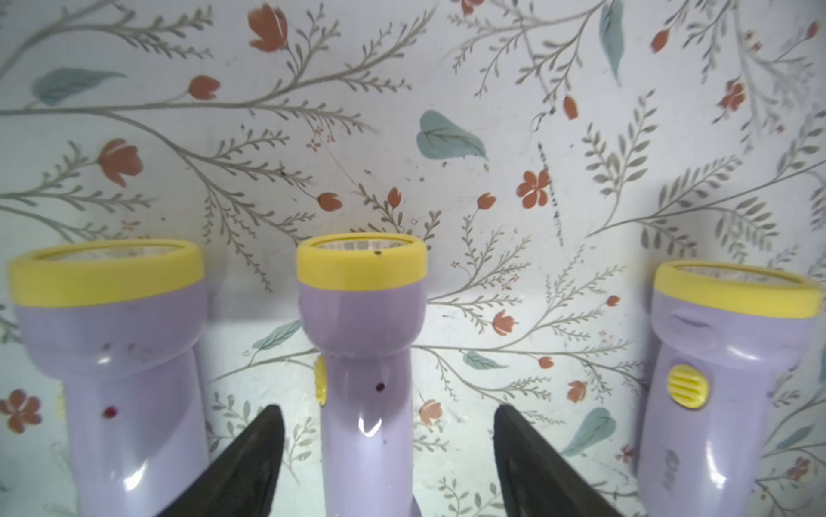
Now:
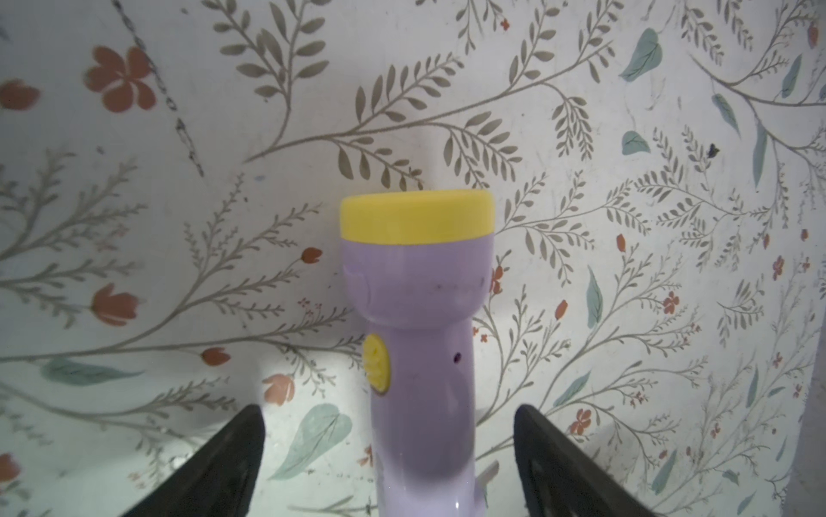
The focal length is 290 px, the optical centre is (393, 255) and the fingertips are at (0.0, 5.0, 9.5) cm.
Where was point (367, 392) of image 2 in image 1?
[630, 405]
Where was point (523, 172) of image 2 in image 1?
[778, 244]
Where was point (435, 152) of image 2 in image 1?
[709, 229]
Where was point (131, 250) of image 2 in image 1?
[517, 290]
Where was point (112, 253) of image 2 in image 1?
[508, 291]
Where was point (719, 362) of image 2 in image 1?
out of view
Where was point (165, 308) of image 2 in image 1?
[526, 328]
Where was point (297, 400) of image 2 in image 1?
[585, 401]
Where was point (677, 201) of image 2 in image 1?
out of view
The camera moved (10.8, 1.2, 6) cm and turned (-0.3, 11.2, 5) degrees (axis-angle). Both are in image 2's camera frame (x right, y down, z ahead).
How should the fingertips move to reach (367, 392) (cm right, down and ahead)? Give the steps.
In image 1: (630, 405)
Lens distortion: small
Without the rotation = (630, 405) rotated by (0.3, -11.2, -5) degrees = (557, 368)
Parallax in x = 557 − 367 = 190 px
Pixels from centre = 557 − 393 = 164 px
Depth = (focal length × move right − pixels from centre × move ahead) / parallax = (290 × 10.8 − 164 × 6) / 190 = (3132 − 984) / 190 = 2148 / 190 = 11.3 cm
Right of the camera ≈ -1.0 cm
Down from the camera ≈ 5.0 cm
From the fingertips = (right, down, depth) − fingertips = (-1.0, 5.0, 11.3) − (0.0, 5.0, 9.5) = (-1.0, 0.0, 1.8) cm
Would the fingertips close on that exact spot? no
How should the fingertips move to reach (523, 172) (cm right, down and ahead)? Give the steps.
In image 1: (778, 244)
Lens distortion: small
Without the rotation = (778, 244) rotated by (0.3, -11.2, -5) degrees = (651, 220)
Parallax in x = 651 − 523 = 128 px
Pixels from centre = 651 − 393 = 258 px
Depth = (focal length × move right − pixels from centre × move ahead) / parallax = (290 × 10.8 − 258 × 6) / 128 = (3132 − 1548) / 128 = 1584 / 128 = 12.4 cm
Right of the camera ≈ 5.5 cm
Down from the camera ≈ -3.3 cm
From the fingertips = (right, down, depth) − fingertips = (5.5, -3.3, 12.4) − (0.0, 5.0, 9.5) = (5.5, -8.3, 2.9) cm
Would the fingertips close on that exact spot? no
